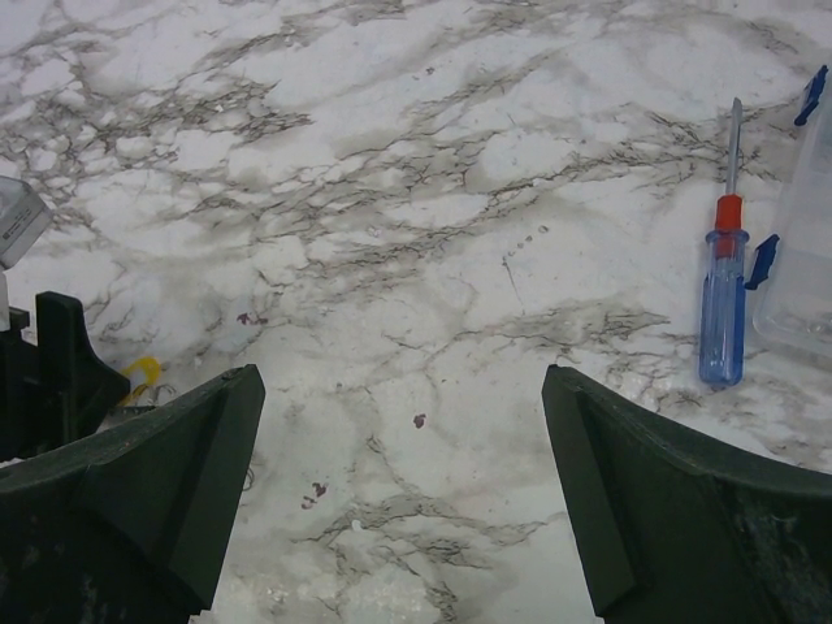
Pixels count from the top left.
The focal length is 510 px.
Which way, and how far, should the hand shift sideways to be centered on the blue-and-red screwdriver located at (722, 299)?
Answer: Right 7.4 inches
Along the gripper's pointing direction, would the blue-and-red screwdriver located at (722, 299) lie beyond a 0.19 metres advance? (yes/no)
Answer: No
